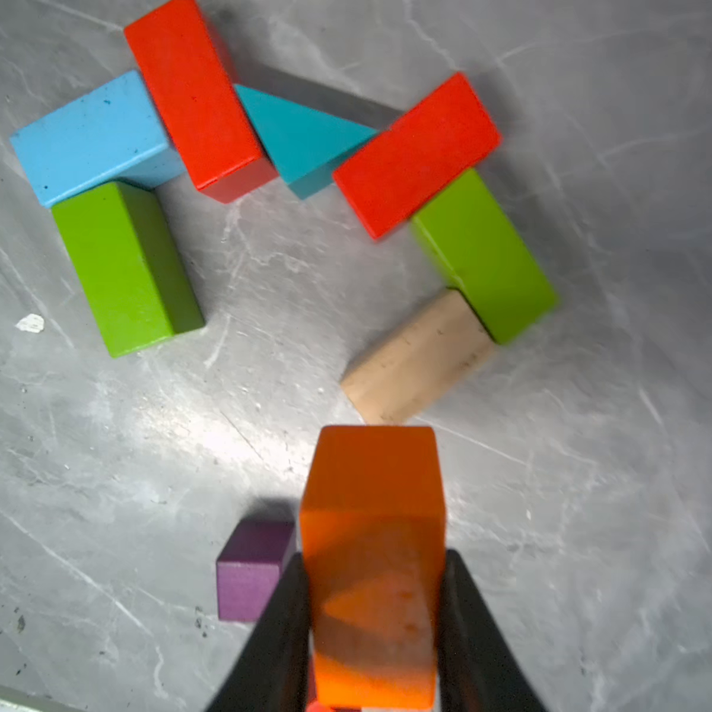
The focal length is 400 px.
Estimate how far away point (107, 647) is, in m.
0.222
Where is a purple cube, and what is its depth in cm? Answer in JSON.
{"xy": [252, 559], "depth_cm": 18.2}
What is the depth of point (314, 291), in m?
0.191
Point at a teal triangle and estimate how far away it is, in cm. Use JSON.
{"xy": [307, 139], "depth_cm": 15.4}
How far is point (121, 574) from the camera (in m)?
0.216
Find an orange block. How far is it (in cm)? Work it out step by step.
Pixel: (371, 517)
Edges: (305, 566), (443, 568)
Size in the image = √((443 - 305)² + (568 - 566)²) = 138 px
True size ≈ 2.8 cm
Distance = focal length · true size / size in the image = 400 · 2.8 / 138 = 8.1 cm
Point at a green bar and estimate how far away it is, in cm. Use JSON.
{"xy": [114, 226], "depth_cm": 16.3}
